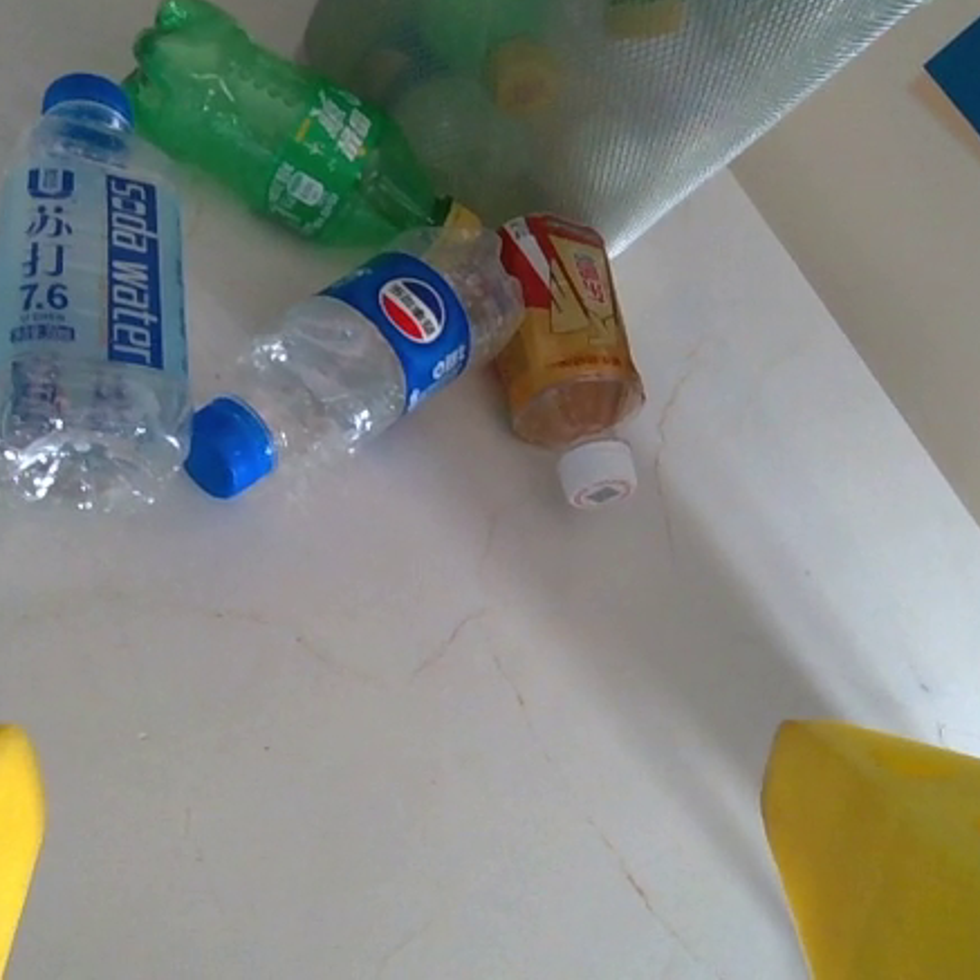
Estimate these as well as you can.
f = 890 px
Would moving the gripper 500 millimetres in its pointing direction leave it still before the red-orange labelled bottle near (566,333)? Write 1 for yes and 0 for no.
0
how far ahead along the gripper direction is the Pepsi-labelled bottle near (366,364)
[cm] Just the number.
21.4
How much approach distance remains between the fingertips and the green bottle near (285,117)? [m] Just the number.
0.299
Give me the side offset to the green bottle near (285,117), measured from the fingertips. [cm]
left 4.4
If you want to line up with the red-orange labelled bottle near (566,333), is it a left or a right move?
right
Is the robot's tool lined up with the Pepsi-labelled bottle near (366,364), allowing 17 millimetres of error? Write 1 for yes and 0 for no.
0
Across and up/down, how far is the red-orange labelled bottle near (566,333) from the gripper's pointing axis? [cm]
right 7.2 / down 4.8
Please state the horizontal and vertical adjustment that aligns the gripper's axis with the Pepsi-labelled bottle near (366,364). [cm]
left 1.0 / down 3.5
